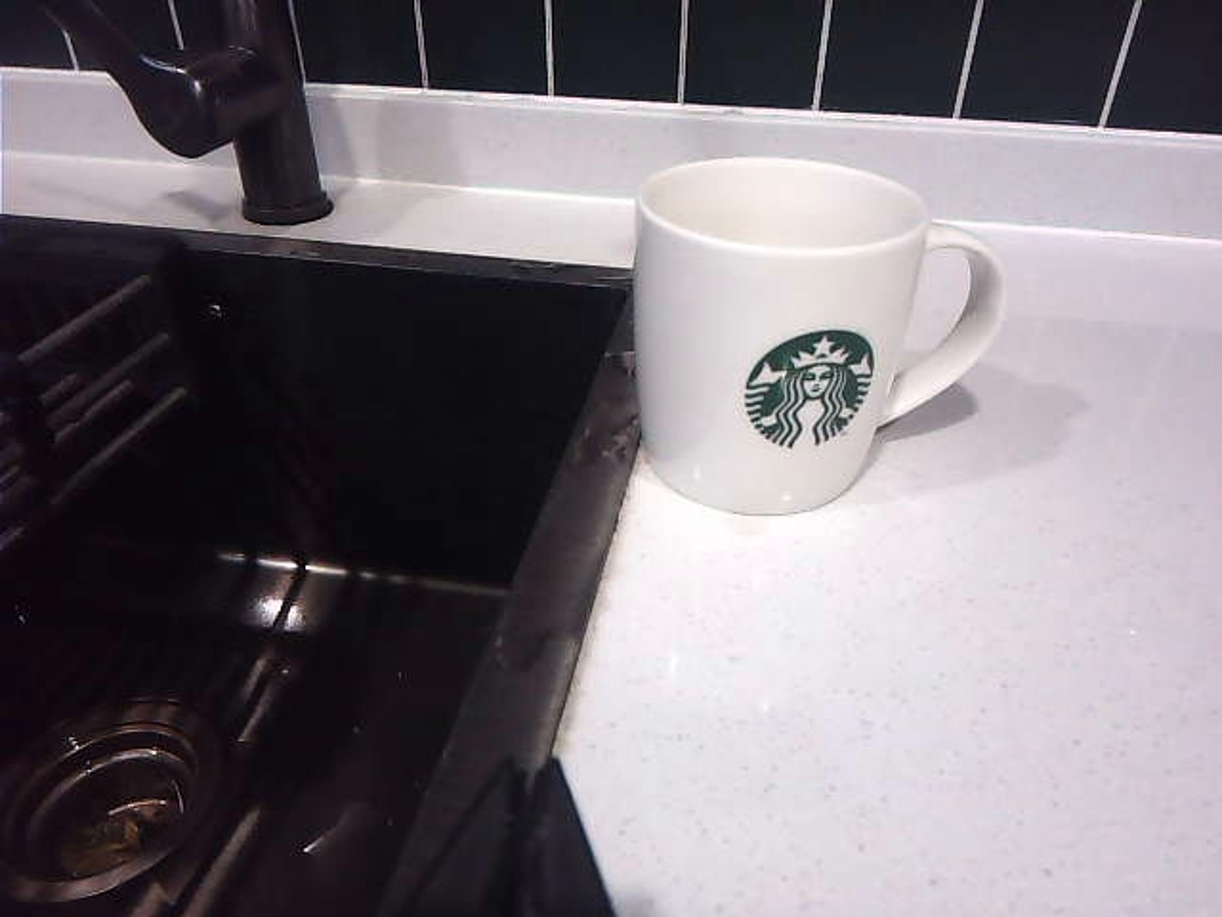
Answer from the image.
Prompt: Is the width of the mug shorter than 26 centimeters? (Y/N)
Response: Y

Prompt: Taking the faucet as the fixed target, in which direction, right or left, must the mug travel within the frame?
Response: left

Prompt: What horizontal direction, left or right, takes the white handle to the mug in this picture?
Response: left

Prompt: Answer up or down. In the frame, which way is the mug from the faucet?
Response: down

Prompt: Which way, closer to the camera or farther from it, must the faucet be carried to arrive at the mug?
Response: closer

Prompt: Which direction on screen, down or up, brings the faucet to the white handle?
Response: down

